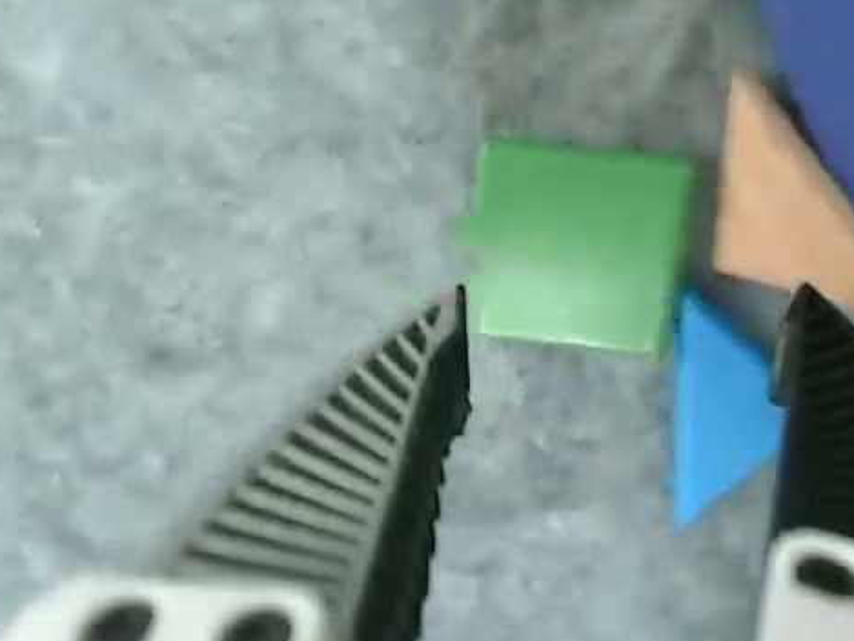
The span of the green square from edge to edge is 3.4 centimeters.
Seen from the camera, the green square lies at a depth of 12.6 centimeters.
